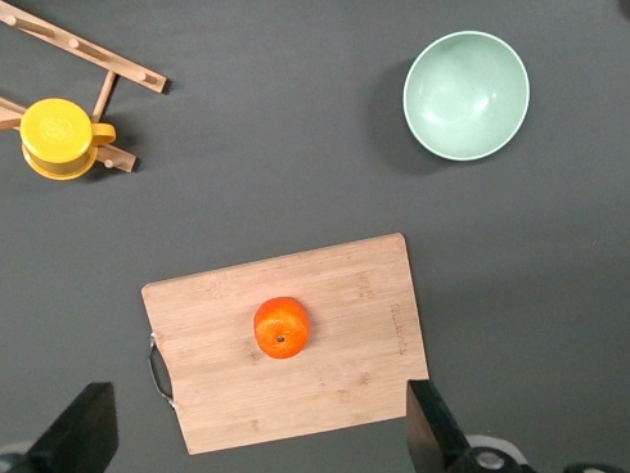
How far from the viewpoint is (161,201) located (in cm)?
60.1

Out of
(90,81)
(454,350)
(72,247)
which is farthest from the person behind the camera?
(454,350)

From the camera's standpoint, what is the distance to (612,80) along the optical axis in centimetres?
58.6

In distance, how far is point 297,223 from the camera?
611 mm

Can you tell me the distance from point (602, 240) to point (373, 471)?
421mm

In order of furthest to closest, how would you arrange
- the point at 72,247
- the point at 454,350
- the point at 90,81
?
the point at 454,350 → the point at 72,247 → the point at 90,81

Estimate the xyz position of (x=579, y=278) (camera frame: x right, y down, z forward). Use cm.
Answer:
(33.0, 5.2, 63.4)

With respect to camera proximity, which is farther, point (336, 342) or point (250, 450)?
point (250, 450)

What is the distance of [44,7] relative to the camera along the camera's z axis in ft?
1.80

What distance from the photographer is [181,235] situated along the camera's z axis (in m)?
0.61

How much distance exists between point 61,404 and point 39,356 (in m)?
0.07

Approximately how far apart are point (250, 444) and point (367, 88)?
18.85 inches

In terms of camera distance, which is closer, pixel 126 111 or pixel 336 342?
pixel 126 111

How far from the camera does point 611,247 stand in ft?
2.06

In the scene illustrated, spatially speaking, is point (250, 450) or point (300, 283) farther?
point (250, 450)

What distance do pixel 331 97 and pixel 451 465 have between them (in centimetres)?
51.6

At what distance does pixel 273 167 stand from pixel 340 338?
0.747ft

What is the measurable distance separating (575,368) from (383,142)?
1.270ft

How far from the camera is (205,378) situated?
2.092ft

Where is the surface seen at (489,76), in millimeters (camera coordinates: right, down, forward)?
(194, -179, 559)

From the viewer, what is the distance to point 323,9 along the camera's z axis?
560mm

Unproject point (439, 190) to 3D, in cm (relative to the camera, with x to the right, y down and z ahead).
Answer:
(14.9, -5.6, 60.7)

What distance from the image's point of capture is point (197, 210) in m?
0.60
